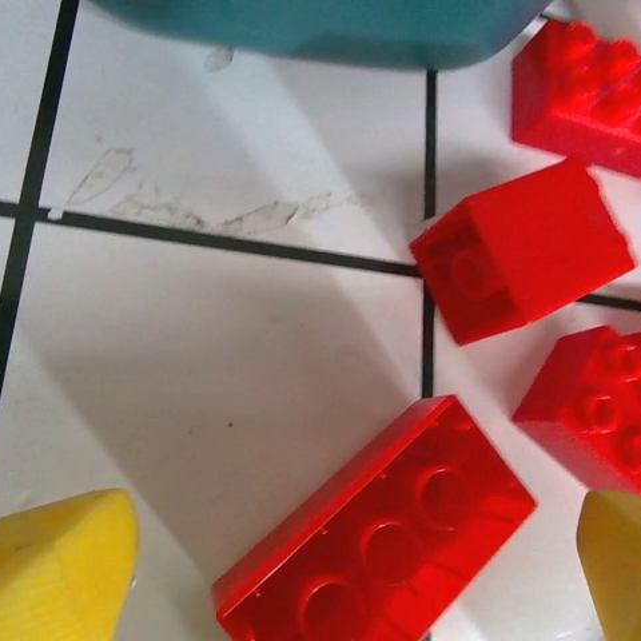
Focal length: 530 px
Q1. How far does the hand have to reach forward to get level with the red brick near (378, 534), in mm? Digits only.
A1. 11

